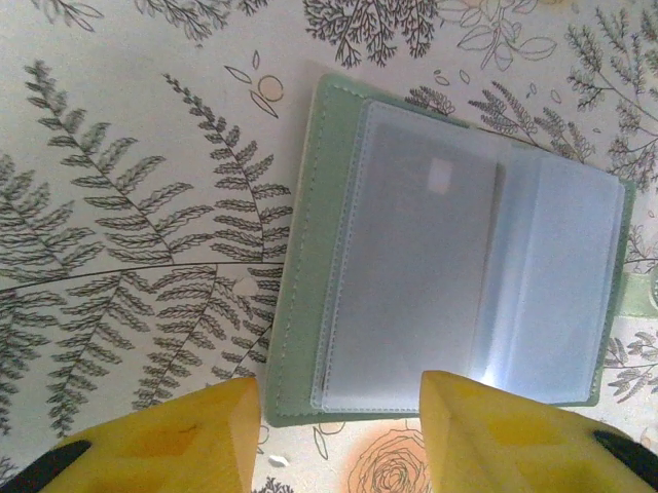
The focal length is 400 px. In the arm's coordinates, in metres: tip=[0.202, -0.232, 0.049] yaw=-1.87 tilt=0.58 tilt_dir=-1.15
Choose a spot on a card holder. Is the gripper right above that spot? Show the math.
Card holder: pixel (308, 257)
Going straight down, the gripper lands at: (300, 358)
Gap right in the image ≈ 0.003 m
Gap up in the image ≈ 0.030 m
Image right, in the arm's axes = (cos(yaw), sin(yaw)) = (cos(-1.87), sin(-1.87)) = (-0.295, -0.956)
Image up, in the arm's axes = (-sin(yaw), cos(yaw)) = (0.956, -0.295)
Move = gap right × image right + gap up × image up = 0.003 × (-0.295, -0.956) + 0.030 × (0.956, -0.295) = (0.028, -0.012) m
New position = tip + move = (0.202, -0.232) + (0.028, -0.012) = (0.230, -0.244) m
Length of the move = √(0.028² + (-0.012)²) = 0.030 m
Lined up (within 0.02 m)? 0.030 ≥ 0.02, so no
